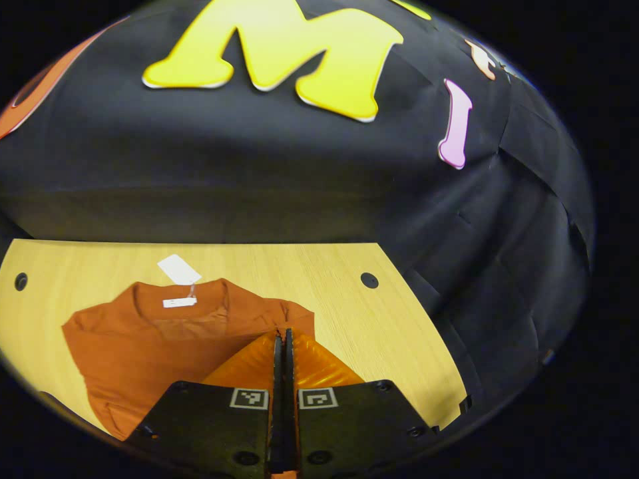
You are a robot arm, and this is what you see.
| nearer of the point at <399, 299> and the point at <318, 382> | the point at <318, 382> |
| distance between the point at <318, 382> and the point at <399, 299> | 18.0 in |
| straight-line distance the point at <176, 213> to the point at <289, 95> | 11.9 in |
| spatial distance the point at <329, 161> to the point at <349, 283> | 11.8 in |
